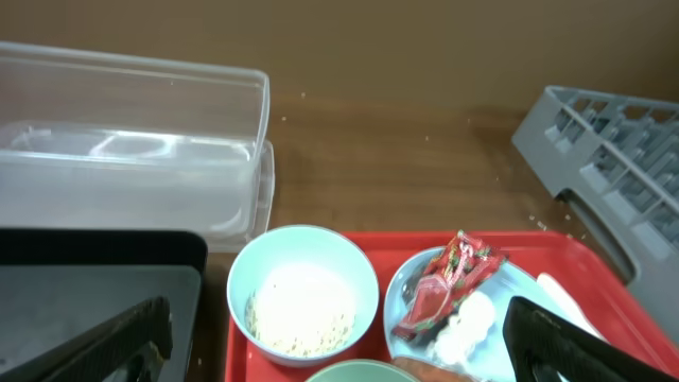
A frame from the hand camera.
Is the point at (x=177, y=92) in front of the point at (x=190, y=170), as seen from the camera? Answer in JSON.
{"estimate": false}
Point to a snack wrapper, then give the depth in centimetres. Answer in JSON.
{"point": [451, 278], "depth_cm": 32.0}
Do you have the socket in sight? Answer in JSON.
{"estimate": false}
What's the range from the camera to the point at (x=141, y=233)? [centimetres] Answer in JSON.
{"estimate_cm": 29.4}
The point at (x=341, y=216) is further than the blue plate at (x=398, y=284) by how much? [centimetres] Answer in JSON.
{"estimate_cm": 7.4}
